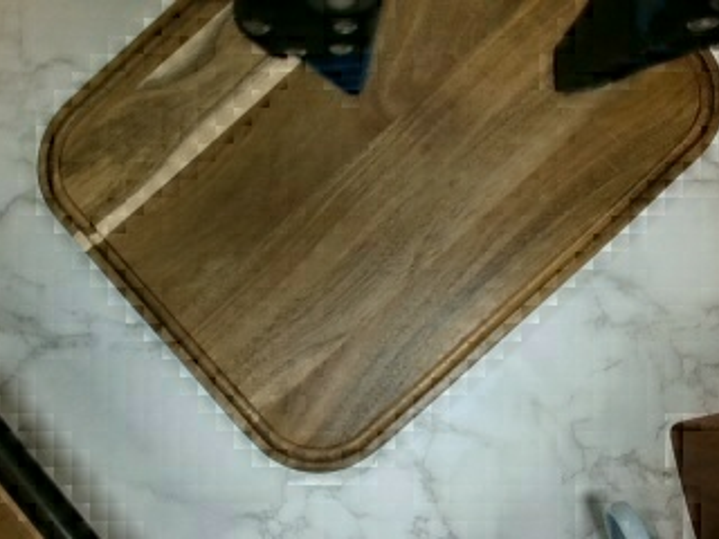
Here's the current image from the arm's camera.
**Question:** Estimate the camera's range to the cutting board at pixel column 378, row 245. No need to be exact.
**Answer:** 0.45 m.

**Question:** Guess how far pixel column 264, row 466 is from the lens. No need to be exact.
**Answer:** 0.45 m.

**Question:** How far back from the lens is pixel column 120, row 387? No need to be exact.
**Answer:** 0.46 m.

**Question:** What's the depth to pixel column 392, row 115? No need to be exact.
**Answer:** 0.46 m.

